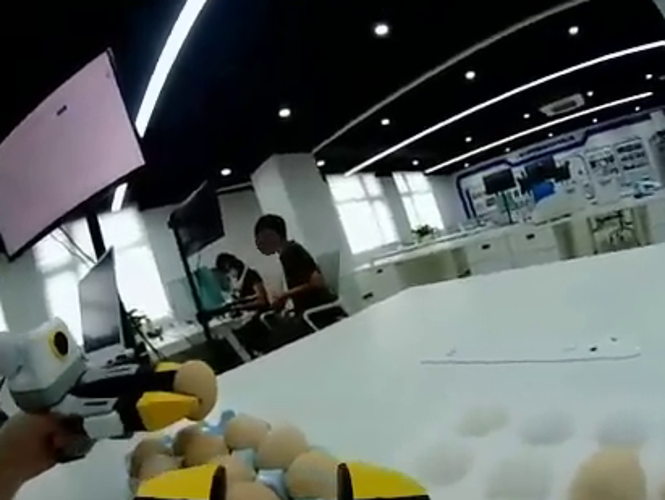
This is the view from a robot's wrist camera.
depth from camera for the egg tray at pixel 534,473
No need to be exact. Answer: 5 inches
What distance is the large screen at pixel 65,149 from the camera at? No need to be exact. Answer: 25 inches
Which is farther out, the surface at 42,280 or the surface at 436,227? Answer: The surface at 436,227
Camera-to-surface at 470,474 range? No need to be exact. Answer: 6 inches
